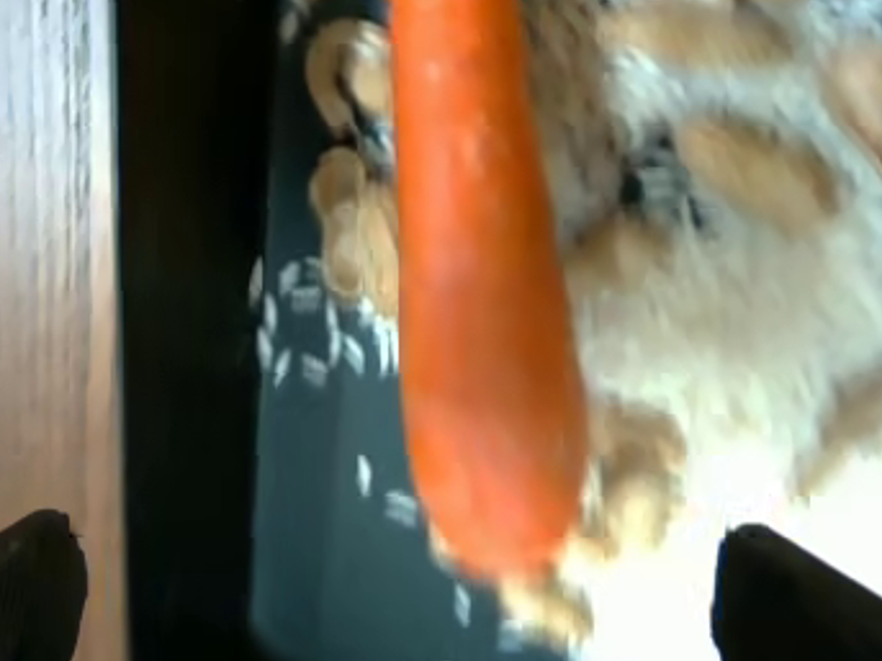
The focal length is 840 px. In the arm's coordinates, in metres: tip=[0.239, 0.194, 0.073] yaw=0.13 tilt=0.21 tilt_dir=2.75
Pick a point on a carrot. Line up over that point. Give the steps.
Carrot: pixel (487, 374)
Going straight down, the gripper lands at: (442, 391)
Error right in the picture ≈ 0.007 m
Error up in the picture ≈ 0.003 m
Picture right, in the arm's axes = (cos(yaw), sin(yaw)) = (cos(0.13), sin(0.13)) = (0.992, 0.130)
Picture up, in the arm's axes = (-sin(yaw), cos(yaw)) = (-0.130, 0.992)
Move = error right * picture right + error up * picture up = 0.007 * (0.992, 0.130) + 0.003 * (-0.130, 0.992) = (0.007, 0.004) m
New position = tip + move = (0.239, 0.194) + (0.007, 0.004) = (0.246, 0.198) m
Length of the move = sqrt(0.007^2 + 0.004^2) = 0.008 m
Already lined up (within 0.02 m)? 0.008 < 0.02, so yes
